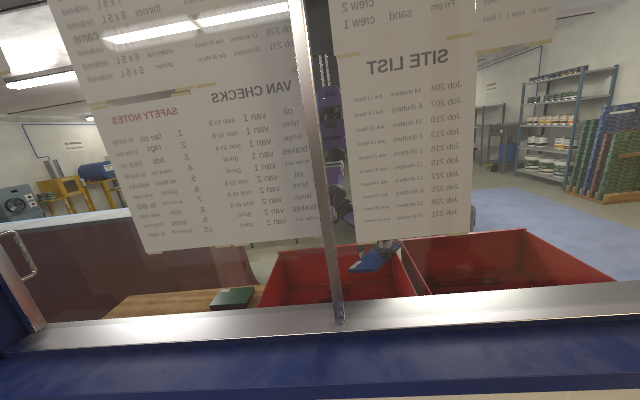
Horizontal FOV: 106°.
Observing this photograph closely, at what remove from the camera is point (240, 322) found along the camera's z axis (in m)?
0.535

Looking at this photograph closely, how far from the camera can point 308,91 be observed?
360 millimetres

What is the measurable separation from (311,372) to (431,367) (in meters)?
0.202

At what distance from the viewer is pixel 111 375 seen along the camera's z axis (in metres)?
0.469

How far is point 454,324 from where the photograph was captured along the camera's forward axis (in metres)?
0.454

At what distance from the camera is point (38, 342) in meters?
0.564

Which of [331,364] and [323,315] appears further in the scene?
[323,315]

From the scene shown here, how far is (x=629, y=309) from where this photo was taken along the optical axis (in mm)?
432

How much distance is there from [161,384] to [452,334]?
0.542m

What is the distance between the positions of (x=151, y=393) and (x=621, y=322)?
0.842 m

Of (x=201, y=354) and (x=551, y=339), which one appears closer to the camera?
(x=551, y=339)

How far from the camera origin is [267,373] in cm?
42.8

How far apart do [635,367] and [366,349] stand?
0.393 m

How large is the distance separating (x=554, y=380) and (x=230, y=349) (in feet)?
1.808

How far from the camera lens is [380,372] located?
402mm

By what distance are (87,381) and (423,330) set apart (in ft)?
2.143

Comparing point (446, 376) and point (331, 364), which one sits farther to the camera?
point (331, 364)

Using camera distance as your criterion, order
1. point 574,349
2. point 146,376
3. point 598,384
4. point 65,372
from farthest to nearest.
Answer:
point 65,372 > point 146,376 > point 574,349 > point 598,384

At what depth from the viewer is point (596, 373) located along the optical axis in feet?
1.171

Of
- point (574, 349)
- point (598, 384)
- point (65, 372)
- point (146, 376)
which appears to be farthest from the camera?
point (65, 372)

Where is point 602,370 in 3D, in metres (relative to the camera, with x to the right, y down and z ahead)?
(0.421, 0.254, 0.359)

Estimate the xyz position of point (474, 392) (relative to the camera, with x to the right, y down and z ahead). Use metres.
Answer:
(0.244, 0.304, 0.381)

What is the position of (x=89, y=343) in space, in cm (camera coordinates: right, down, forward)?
(-51.5, 32.1, 53.8)
